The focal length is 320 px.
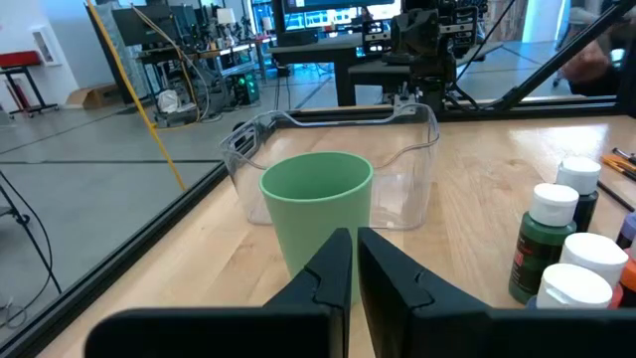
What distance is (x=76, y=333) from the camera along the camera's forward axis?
0.944 ft

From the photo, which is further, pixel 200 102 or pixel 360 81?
pixel 200 102

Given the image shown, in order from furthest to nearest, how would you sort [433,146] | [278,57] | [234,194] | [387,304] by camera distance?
[278,57], [234,194], [433,146], [387,304]

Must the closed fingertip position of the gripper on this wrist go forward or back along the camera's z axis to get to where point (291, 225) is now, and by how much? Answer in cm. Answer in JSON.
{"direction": "forward", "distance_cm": 10.9}

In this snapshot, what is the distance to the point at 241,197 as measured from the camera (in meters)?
0.42

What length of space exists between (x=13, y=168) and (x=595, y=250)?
4715 millimetres

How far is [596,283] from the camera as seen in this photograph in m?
0.16

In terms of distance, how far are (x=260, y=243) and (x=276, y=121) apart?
1.541 feet

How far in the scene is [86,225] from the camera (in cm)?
216.9

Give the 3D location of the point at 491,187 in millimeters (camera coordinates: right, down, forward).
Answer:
(233, 7, 438)

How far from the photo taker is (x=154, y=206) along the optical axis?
2322mm

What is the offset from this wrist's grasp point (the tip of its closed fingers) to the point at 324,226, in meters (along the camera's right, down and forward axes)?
(-0.008, 0.011, 0.109)

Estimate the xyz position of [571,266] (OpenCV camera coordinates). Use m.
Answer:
(0.134, 0.045, 0.170)

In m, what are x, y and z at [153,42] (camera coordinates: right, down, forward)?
(-2.077, -1.739, 3.962)

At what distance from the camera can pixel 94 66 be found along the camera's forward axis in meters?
5.59

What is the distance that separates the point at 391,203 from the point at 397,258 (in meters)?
0.29

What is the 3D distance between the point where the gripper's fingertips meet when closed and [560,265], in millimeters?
136

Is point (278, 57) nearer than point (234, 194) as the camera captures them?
No

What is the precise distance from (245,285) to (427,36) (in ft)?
1.48

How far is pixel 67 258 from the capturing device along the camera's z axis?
185.1cm

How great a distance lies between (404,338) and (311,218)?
0.15 m

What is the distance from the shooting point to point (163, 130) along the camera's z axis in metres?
4.13

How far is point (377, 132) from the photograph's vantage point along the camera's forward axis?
682 millimetres

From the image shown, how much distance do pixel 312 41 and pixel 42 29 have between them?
610.7 centimetres

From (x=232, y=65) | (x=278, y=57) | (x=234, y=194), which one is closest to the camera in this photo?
(x=234, y=194)

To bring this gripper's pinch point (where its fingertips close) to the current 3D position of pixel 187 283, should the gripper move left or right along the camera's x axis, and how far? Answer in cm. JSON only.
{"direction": "left", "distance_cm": 14.8}
